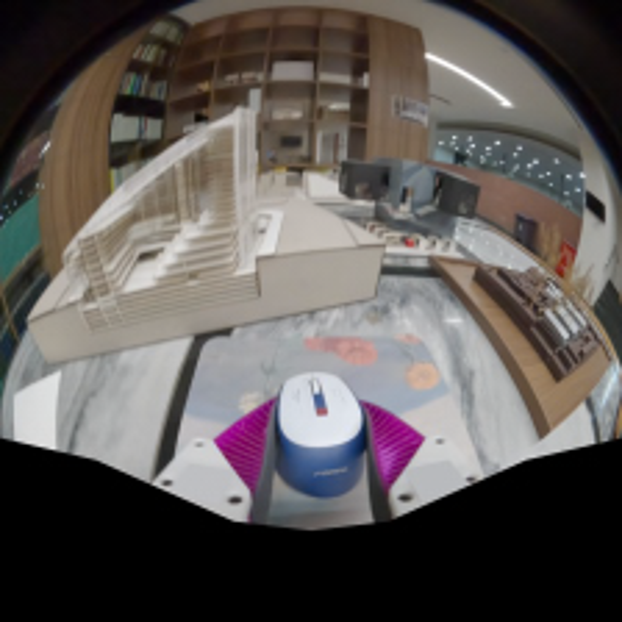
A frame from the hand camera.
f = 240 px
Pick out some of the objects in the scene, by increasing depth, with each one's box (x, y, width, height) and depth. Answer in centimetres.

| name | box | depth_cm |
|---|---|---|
| white architectural model | [28, 108, 355, 253] | 22.1 |
| floral mouse pad | [178, 336, 269, 114] | 22.8 |
| black computer monitor | [433, 172, 47, 45] | 41.1 |
| black computer monitor | [339, 161, 53, 39] | 50.6 |

